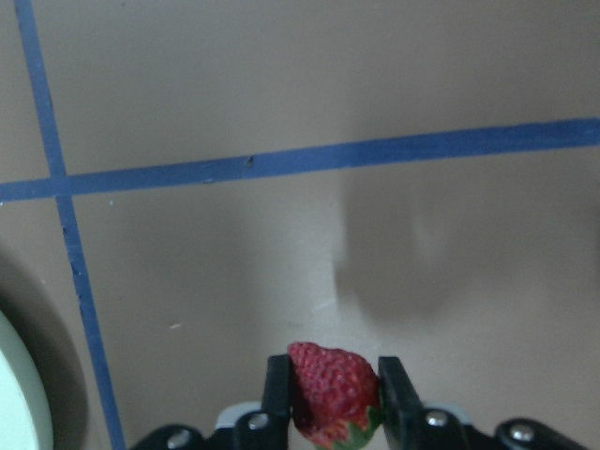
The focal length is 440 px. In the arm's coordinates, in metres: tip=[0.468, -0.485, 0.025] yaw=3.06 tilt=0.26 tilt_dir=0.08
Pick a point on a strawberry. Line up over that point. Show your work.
Strawberry: pixel (330, 395)
Spot straight below the gripper: (334, 383)
Error right in the picture ≈ 0.003 m
Error up in the picture ≈ 0.008 m (as if seen from straight overhead; perspective puts the point's pixel below the landing spot)
Picture right, in the arm's axes = (cos(yaw), sin(yaw)) = (cos(3.06), sin(3.06)) = (-0.997, 0.082)
Picture up, in the arm's axes = (-sin(yaw), cos(yaw)) = (-0.082, -0.997)
Move = error right * picture right + error up * picture up = 0.003 * (-0.997, 0.082) + 0.008 * (-0.082, -0.997) = (-0.004, -0.008) m
New position = tip + move = (0.468, -0.485) + (-0.004, -0.008) = (0.464, -0.493) m
Distance to move = sqrt((-0.004)^2 + (-0.008)^2) = 0.009 m
Lined up already (within 0.02 m)? 0.009 < 0.02, so yes
